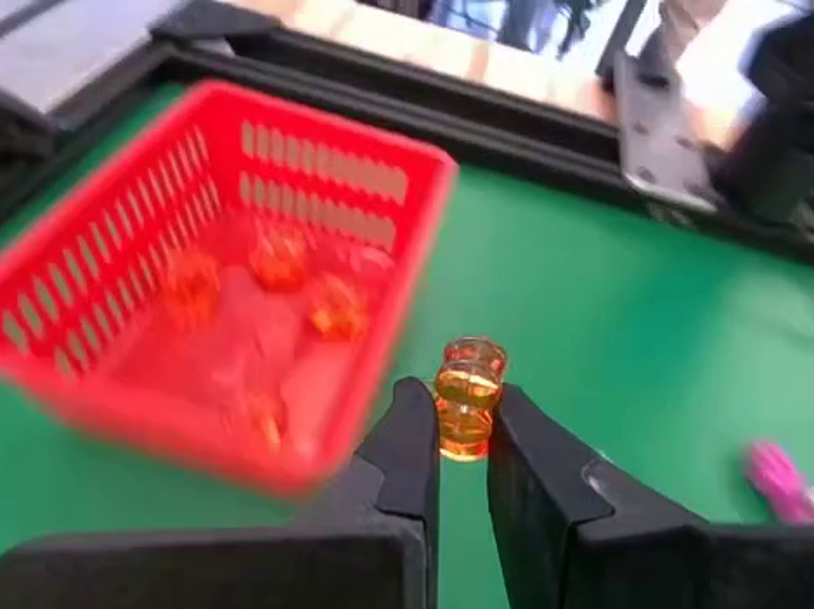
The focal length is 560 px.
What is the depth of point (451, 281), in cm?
27.5
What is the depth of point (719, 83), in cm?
43.9
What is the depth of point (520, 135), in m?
0.369
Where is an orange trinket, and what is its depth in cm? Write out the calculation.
Pixel: (468, 397)
Opposite edges: (451, 459), (478, 338)
Apparent span = sqrt((478 - 451)^2 + (459 - 338)^2) = 124 px
True span ≈ 2.3 cm
Distance = focal length * true span / apparent span = 560 * 2.3 / 124 = 10.4 cm
